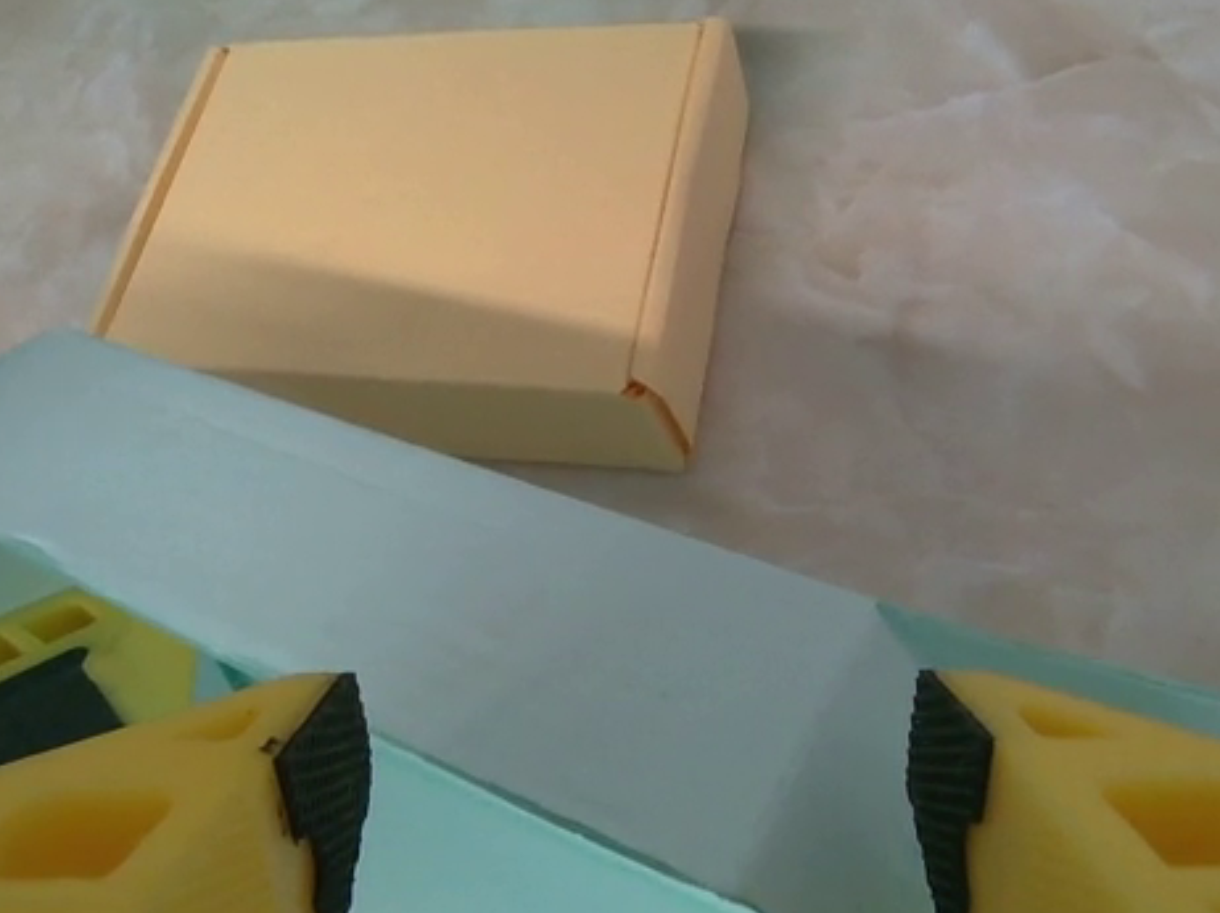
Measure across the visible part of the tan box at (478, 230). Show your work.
True size: about 15.5 cm
Edge pixels: (141, 207), (721, 248)
Size in the image = sqrt((721 - 141)^2 + (248 - 207)^2) = 581 px
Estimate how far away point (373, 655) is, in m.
0.12
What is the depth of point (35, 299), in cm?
32.8
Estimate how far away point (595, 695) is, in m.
0.12
